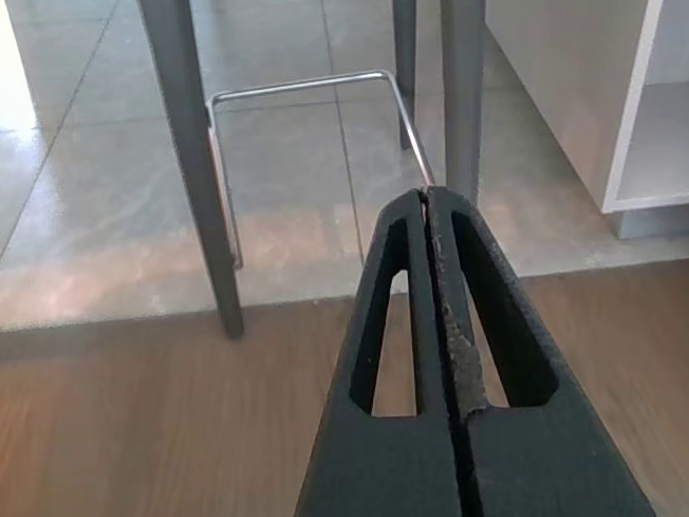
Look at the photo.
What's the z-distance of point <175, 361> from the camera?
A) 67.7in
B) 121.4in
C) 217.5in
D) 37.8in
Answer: D)
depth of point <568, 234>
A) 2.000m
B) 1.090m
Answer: B)
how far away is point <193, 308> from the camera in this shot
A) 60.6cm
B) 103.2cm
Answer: B)
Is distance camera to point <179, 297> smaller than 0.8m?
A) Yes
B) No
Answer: B)
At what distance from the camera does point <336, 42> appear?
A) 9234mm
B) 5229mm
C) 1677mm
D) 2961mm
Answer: C)
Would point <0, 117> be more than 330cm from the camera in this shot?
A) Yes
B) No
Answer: B)
